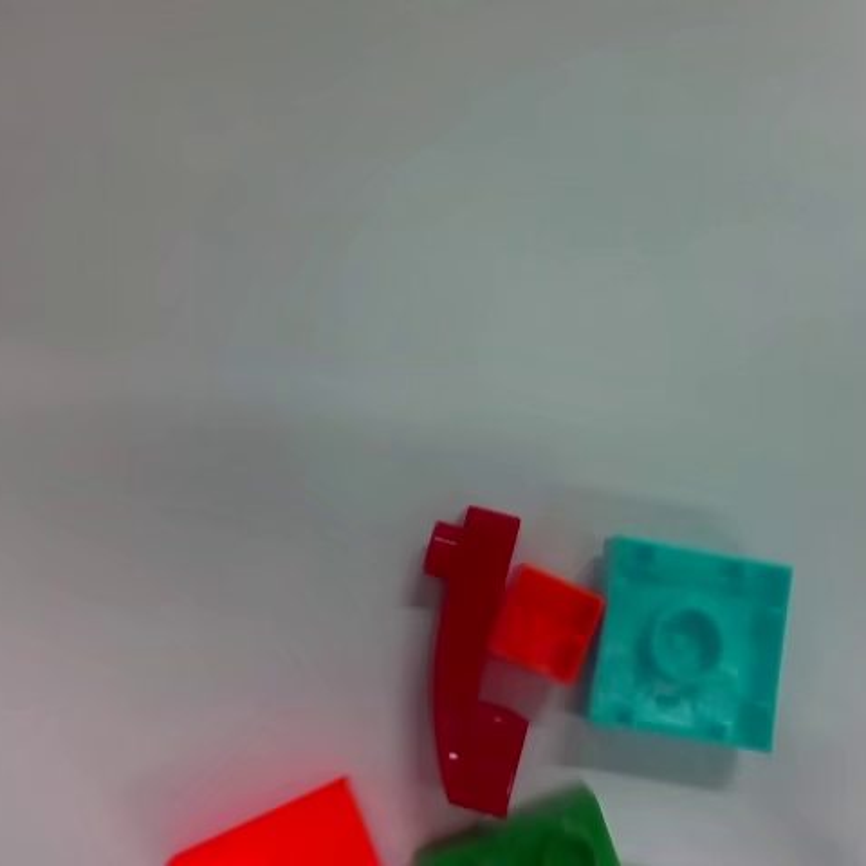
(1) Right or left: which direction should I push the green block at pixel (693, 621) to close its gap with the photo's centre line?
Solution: left
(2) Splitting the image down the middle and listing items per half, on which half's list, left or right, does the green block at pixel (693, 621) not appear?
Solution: left
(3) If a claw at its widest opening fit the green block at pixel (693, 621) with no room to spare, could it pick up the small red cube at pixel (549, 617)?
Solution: yes
